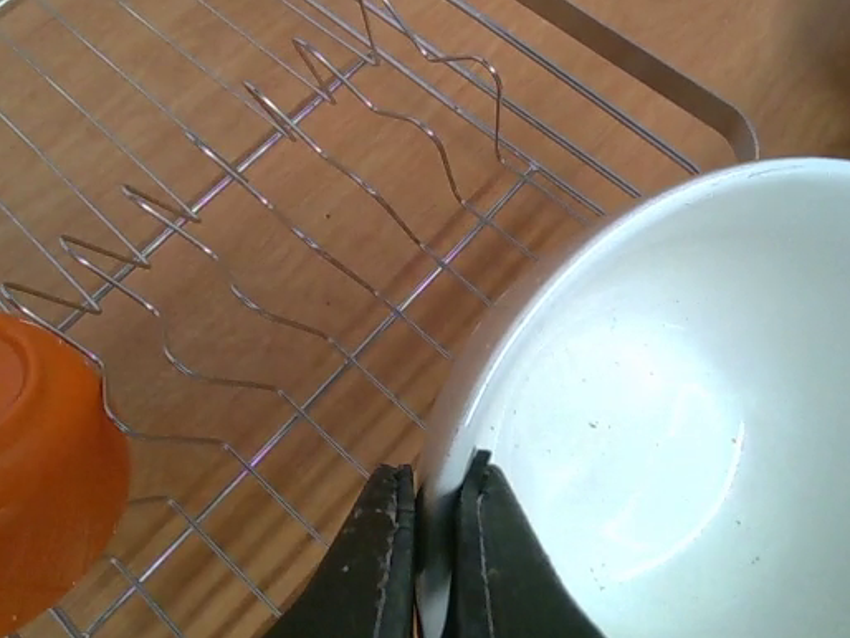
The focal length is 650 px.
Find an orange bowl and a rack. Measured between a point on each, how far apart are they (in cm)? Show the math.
Orange bowl: pixel (15, 450), depth ≈ 18.0 cm
Rack: pixel (202, 152), depth ≈ 35.2 cm
Offset across the image ≈ 11.6 cm
Depth offset = 35.2 - 18.0 = 17.2 cm
Straight-line distance = sqrt(offset across the image^2 + depth offset^2) = sqrt(11.6^2 + 17.2^2) = 20.7 cm
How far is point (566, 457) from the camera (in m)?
0.145
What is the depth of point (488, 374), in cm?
8.5
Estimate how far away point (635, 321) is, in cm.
14.2
